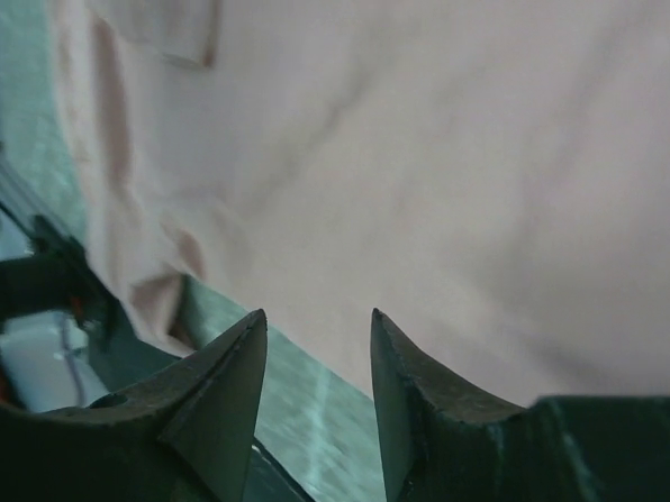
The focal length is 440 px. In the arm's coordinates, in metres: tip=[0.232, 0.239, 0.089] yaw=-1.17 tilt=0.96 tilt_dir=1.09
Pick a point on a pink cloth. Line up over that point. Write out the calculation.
Pink cloth: at (460, 167)
Going straight down, the gripper lands at: (428, 285)
Offset right in the picture ≈ 0.013 m
Offset up in the picture ≈ 0.052 m
Picture right, in the arm's axes = (cos(yaw), sin(yaw)) = (cos(-1.17), sin(-1.17)) = (0.390, -0.921)
Picture up, in the arm's axes = (-sin(yaw), cos(yaw)) = (0.921, 0.390)
Move = offset right × picture right + offset up × picture up = 0.013 × (0.390, -0.921) + 0.052 × (0.921, 0.390) = (0.053, 0.008) m
New position = tip + move = (0.232, 0.239) + (0.053, 0.008) = (0.285, 0.247) m
Distance to move = √(0.053² + 0.008²) = 0.054 m
Already lined up (within 0.02 m)? 0.054 ≥ 0.02, so no
